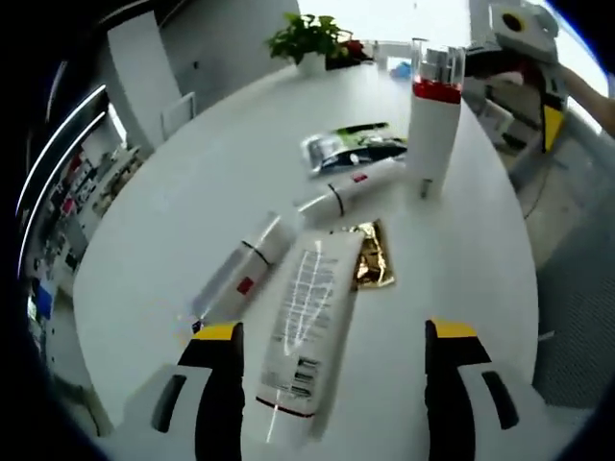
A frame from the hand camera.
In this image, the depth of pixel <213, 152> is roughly 36.8 centimeters.
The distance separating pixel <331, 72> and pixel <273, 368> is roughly 105.6 centimeters.
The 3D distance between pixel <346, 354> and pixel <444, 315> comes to 8.3 centimeters.
